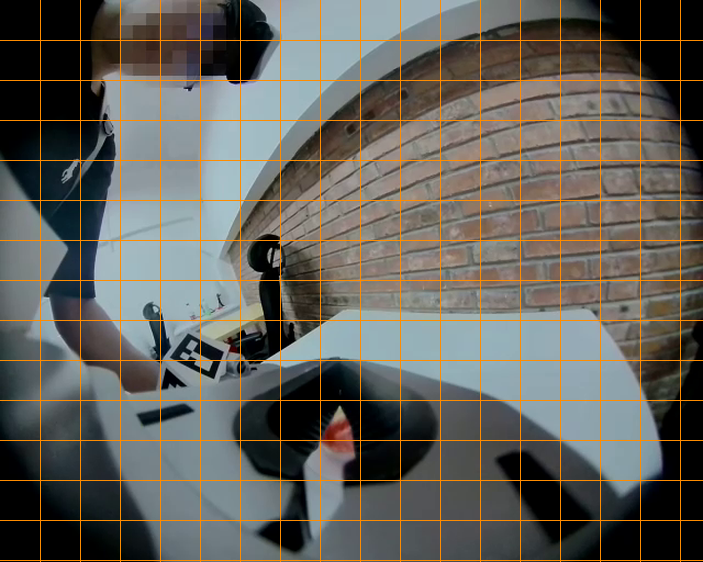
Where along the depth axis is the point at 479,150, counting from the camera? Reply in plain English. Around 9.8 inches.
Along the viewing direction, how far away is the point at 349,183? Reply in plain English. It's about 19.3 inches away.
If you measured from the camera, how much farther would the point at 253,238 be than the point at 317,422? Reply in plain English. About 41.3 inches further away.
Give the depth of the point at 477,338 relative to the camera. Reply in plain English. It's about 11.4 inches away.
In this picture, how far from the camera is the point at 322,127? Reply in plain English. The depth is 18.4 inches.
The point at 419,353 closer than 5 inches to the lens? no
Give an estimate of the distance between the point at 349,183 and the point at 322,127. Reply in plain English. Approximately 10.1 inches.
